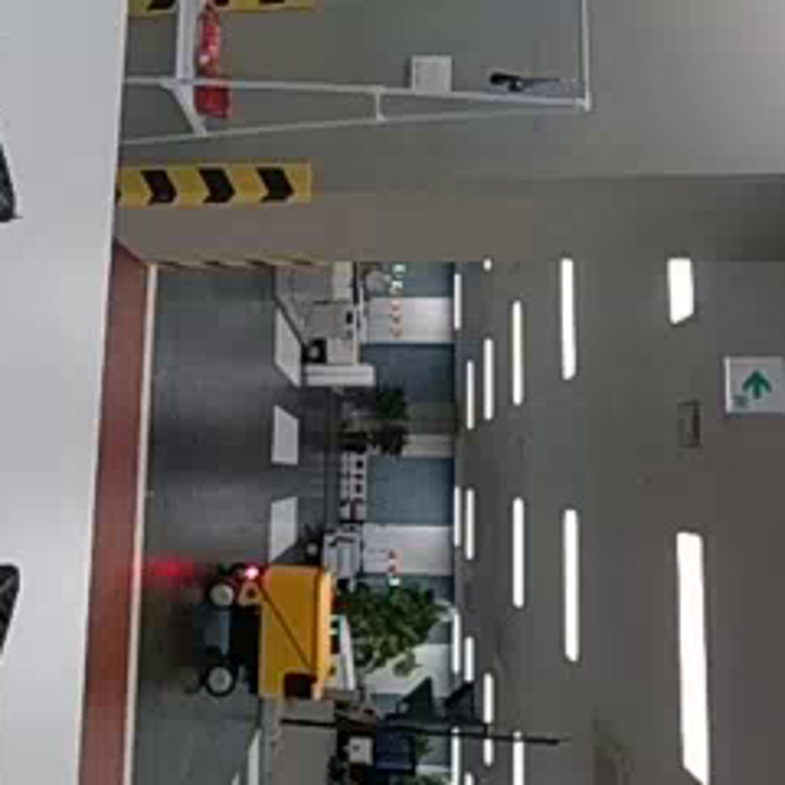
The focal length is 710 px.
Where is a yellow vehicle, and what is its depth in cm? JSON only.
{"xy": [273, 600], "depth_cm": 425.1}
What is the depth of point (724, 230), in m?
2.451
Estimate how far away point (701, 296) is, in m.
3.749
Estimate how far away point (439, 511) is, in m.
13.339
